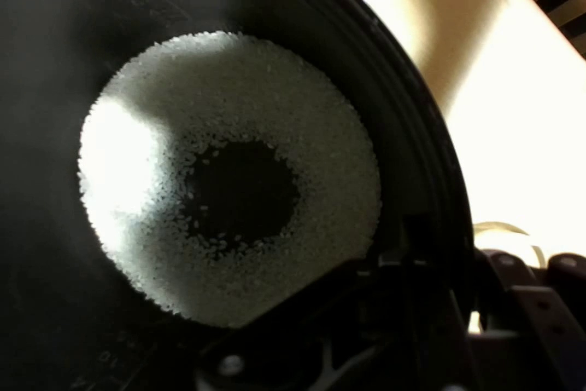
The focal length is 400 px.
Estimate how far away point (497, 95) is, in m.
0.457
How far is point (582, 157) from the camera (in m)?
0.467
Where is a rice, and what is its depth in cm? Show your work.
Pixel: (217, 89)
Endpoints: (100, 241), (346, 100)
Span in pixels = sqrt((346 - 100)^2 + (241 - 100)^2) = 284 px
Actual span ≈ 15.0 cm
Depth = focal length * actual span / span in pixels = 400 * 15.0 / 284 = 21.1 cm
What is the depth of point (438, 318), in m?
0.093
